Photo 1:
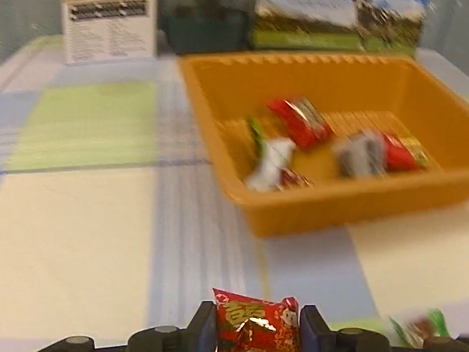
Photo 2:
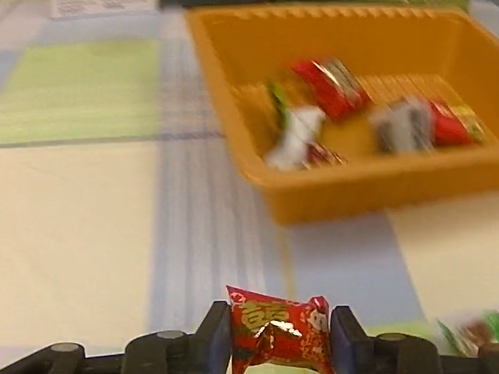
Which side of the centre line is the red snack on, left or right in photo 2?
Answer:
right
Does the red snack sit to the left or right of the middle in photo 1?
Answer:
right
